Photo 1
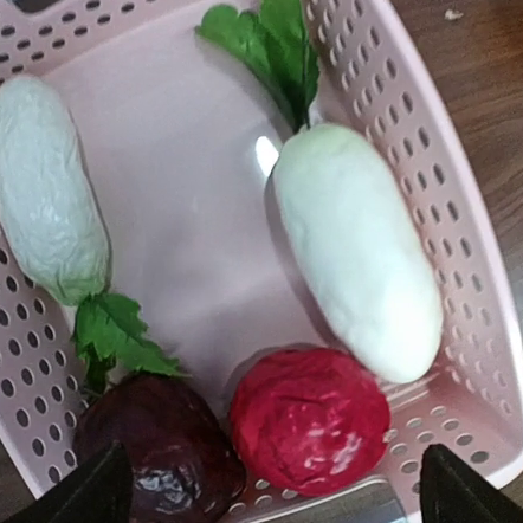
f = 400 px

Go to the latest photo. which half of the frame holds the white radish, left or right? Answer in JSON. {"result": "right"}
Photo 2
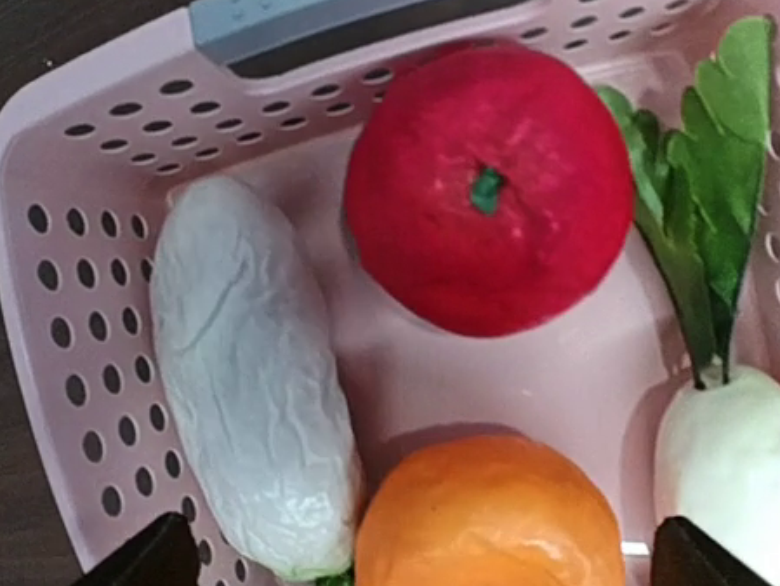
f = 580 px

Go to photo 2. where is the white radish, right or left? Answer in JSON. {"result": "left"}
